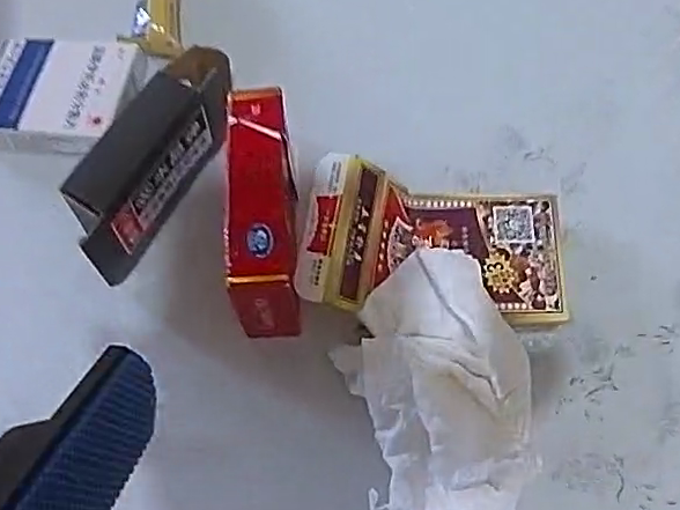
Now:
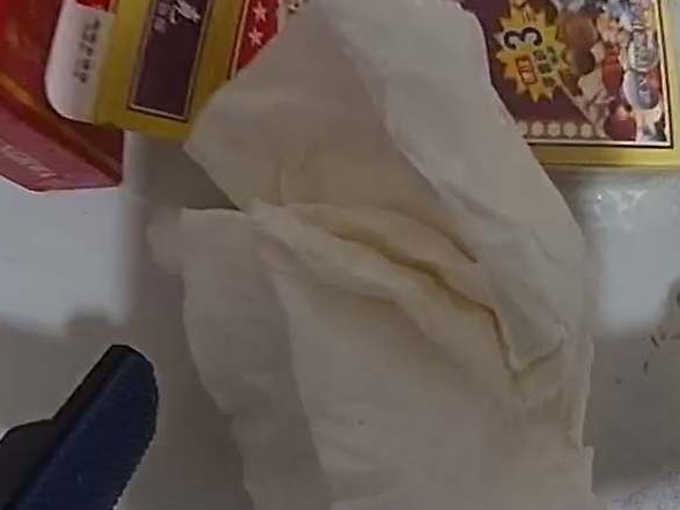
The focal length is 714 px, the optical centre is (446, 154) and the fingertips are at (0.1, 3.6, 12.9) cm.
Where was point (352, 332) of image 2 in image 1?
[435, 386]
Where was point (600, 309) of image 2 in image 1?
[534, 388]
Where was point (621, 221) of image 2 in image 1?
[542, 347]
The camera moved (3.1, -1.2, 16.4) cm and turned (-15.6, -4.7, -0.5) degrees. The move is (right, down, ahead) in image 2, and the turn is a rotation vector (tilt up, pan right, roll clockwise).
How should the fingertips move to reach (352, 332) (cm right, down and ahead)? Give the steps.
In image 1: (435, 386)
Lens distortion: too large to triangulate
Estimated depth ≈ 9.8 cm
Right of the camera = (x − centre x) × depth / focal length = (352 − 446) × 9.8 / 714 = -1.3 cm
Down from the camera = (y − centre y) × depth / focal length = (332 − 154) × 9.8 / 714 = 2.4 cm
From the fingertips = (right, down, depth) − fingertips = (-1.3, 2.4, 9.8) − (0.1, 3.6, 12.9) = (-1.4, -1.2, -3.1) cm
Would the fingertips close on that exact spot? no
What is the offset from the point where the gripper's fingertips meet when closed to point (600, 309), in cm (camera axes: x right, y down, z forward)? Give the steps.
In image 1: (534, 388)
Lens distortion: too large to triangulate
Estimated depth ≈ 13.5 cm
Right of the camera = (x − centre x) × depth / focal length = (600 − 446) × 13.5 / 714 = 2.9 cm
Down from the camera = (y − centre y) × depth / focal length = (309 − 154) × 13.5 / 714 = 2.9 cm
From the fingertips = (right, down, depth) − fingertips = (2.9, 2.9, 13.5) − (0.1, 3.6, 12.9) = (2.8, -0.7, 0.6) cm
Would the fingertips close on that exact spot? maybe
